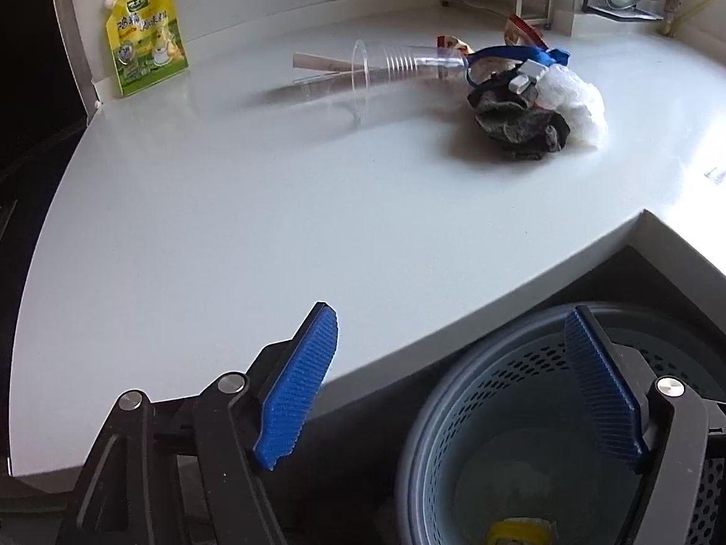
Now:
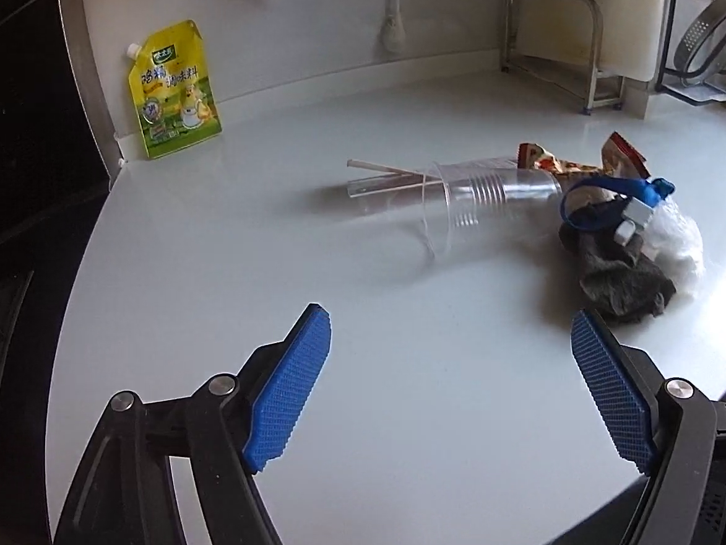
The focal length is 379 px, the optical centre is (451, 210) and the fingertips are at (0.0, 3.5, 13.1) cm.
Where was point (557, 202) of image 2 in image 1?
[464, 70]
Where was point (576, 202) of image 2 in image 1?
[483, 73]
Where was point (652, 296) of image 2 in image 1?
[543, 127]
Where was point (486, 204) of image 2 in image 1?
[403, 72]
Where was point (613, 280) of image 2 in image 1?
[510, 120]
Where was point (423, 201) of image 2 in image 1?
[355, 86]
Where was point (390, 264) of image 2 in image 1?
[322, 127]
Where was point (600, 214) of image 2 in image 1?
[501, 76]
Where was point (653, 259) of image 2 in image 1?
[549, 109]
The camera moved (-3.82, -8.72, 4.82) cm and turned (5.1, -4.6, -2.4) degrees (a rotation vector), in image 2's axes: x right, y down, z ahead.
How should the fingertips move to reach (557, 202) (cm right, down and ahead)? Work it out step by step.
In image 1: (464, 70)
Lens distortion: too large to triangulate
Depth by eye ≈ 28.4 cm
Right of the camera ≈ 8.2 cm
Down from the camera ≈ -0.6 cm
Offset = (right, down, depth) − fingertips = (8.2, -0.6, 28.4) − (0.0, 3.5, 13.1) = (8.2, -4.1, 15.3) cm
Between the fingers? no
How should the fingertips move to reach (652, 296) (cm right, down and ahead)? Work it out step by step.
In image 1: (543, 127)
Lens distortion: too large to triangulate
Depth by eye ≈ 21.3 cm
Right of the camera ≈ 12.8 cm
Down from the camera ≈ 5.5 cm
Offset = (right, down, depth) − fingertips = (12.8, 5.5, 21.3) − (0.0, 3.5, 13.1) = (12.8, 2.0, 8.2) cm
Between the fingers? no
